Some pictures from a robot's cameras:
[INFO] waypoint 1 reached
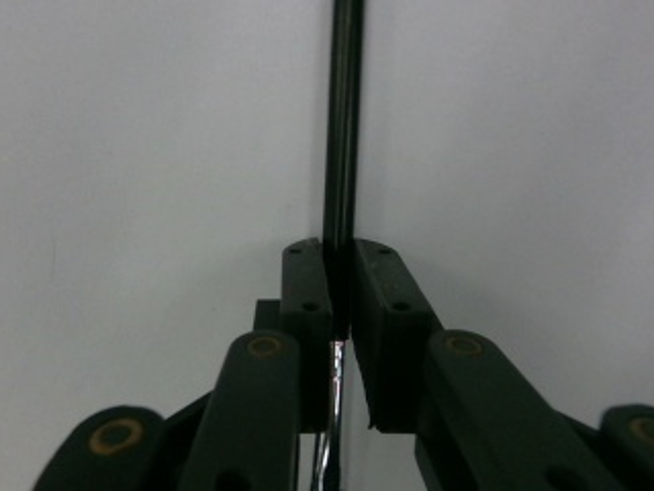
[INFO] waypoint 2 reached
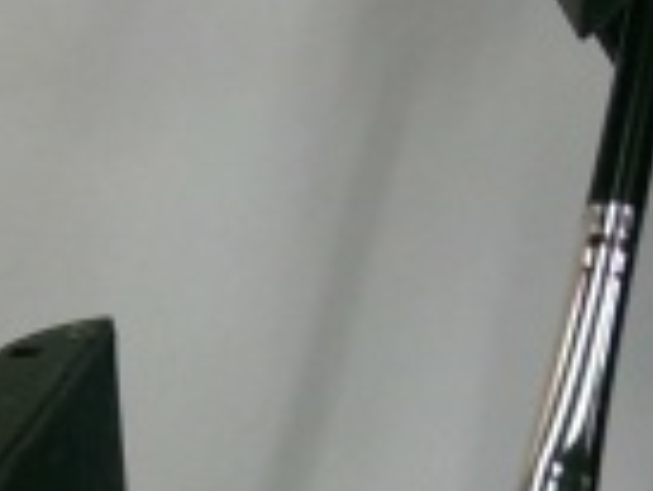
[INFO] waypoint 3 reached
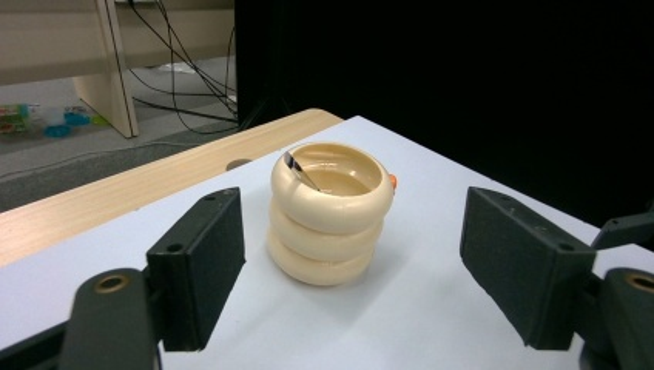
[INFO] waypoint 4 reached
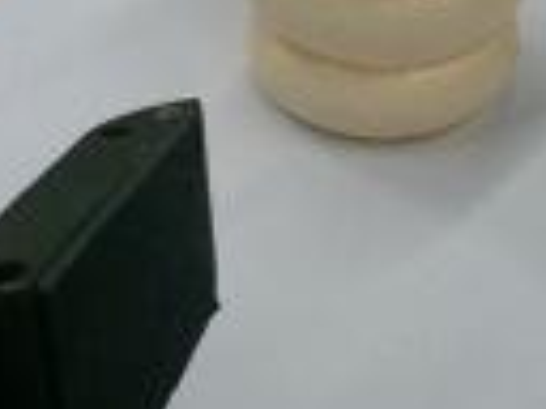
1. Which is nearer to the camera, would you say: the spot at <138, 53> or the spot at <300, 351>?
The spot at <300, 351> is nearer.
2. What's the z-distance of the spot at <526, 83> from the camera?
Maybe 13.9 inches.
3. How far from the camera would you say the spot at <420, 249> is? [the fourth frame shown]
It's about 11.7 inches away.
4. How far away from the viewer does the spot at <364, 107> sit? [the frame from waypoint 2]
It's roughly 9.3 inches from the lens.
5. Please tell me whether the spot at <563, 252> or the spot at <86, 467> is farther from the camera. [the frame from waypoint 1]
Looks like the spot at <563, 252>.
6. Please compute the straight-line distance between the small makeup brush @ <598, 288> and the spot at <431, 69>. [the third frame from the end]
Estimated: 4.7 inches.
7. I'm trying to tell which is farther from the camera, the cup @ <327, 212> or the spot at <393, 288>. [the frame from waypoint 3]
The spot at <393, 288>, I'd say.
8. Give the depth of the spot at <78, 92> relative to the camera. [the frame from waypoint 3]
It's 70.1 inches away.
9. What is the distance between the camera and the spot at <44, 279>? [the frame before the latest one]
Estimated at 10.1 inches.
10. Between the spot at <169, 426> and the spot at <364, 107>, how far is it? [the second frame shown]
roughly 3.3 inches
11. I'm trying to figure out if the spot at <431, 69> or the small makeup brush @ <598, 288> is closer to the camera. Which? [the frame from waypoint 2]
The small makeup brush @ <598, 288> is in front.
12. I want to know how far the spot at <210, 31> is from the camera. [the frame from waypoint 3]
Estimated at 60.8 inches.
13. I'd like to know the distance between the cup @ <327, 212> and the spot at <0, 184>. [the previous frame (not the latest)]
It comes to 60.0 inches.
